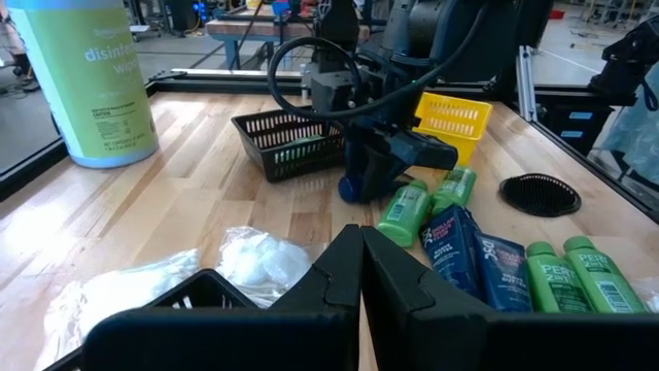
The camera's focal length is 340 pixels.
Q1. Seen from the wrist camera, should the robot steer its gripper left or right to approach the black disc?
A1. Right

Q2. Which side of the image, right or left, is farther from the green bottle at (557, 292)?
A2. Left

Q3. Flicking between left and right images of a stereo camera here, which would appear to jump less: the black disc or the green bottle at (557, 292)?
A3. The black disc

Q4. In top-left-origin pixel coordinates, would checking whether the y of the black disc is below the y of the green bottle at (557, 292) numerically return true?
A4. Yes

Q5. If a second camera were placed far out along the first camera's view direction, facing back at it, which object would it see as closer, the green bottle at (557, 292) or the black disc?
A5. The black disc

